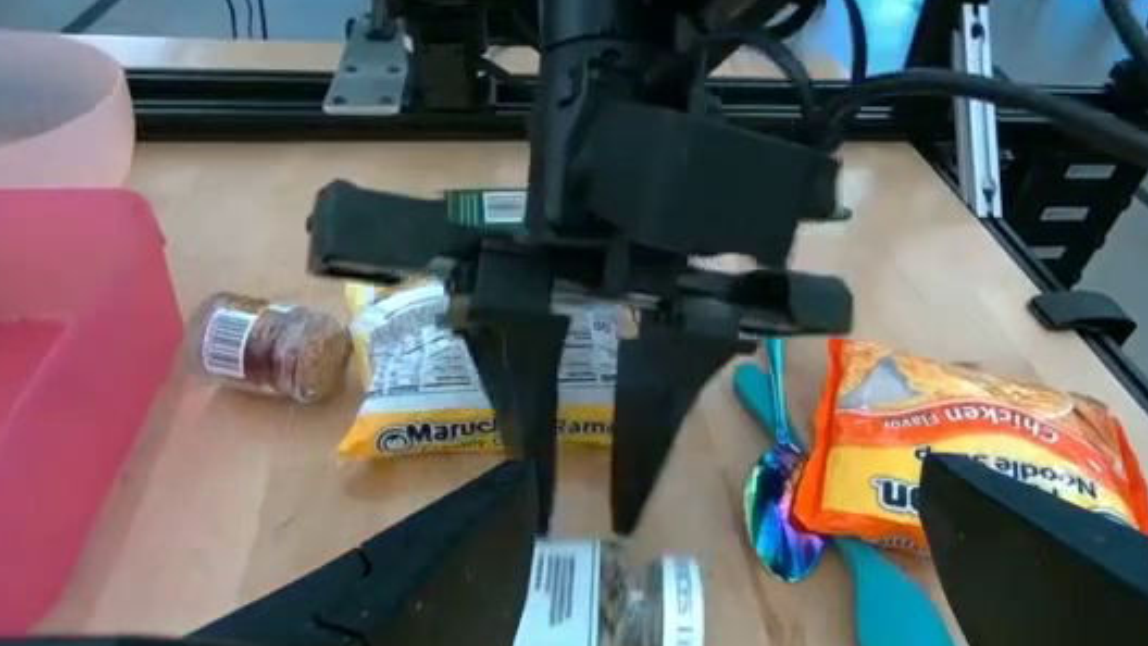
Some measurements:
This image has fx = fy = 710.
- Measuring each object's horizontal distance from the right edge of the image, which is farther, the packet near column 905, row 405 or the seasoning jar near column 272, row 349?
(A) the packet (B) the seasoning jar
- (B) the seasoning jar
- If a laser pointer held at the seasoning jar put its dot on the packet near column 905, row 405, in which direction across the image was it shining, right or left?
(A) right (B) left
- (A) right
